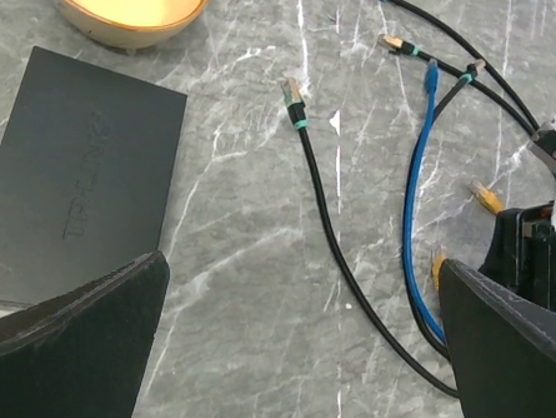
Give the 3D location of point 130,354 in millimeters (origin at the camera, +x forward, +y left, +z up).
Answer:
(127, 37, -37)

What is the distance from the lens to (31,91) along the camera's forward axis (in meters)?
0.311

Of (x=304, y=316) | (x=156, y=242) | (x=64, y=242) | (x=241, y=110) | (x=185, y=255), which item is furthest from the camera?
(x=241, y=110)

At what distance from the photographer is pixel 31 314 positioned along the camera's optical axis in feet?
0.328

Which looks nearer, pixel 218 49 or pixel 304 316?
pixel 304 316

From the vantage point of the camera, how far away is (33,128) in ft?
1.004

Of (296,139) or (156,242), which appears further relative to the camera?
(296,139)

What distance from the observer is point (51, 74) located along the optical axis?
1.047ft

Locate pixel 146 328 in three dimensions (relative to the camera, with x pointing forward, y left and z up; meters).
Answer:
(0.139, 0.036, -0.033)

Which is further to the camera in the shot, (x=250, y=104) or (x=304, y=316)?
(x=250, y=104)

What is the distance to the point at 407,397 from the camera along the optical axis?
387mm

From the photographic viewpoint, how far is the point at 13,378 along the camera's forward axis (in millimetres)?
81

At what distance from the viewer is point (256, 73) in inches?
16.28

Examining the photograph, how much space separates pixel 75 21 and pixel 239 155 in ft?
0.464

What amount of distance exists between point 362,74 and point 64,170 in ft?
0.928

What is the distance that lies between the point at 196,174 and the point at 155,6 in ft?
0.427

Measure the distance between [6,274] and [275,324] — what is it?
174mm

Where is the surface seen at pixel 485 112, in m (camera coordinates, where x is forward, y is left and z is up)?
(0.523, -0.230, 0.107)

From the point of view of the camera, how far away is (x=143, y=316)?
135 millimetres

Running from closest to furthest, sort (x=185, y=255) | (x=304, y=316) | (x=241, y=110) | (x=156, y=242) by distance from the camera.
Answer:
1. (x=156, y=242)
2. (x=185, y=255)
3. (x=304, y=316)
4. (x=241, y=110)

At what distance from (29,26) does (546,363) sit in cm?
37.7

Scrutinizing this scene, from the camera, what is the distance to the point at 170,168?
335 millimetres

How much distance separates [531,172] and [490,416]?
1.638ft
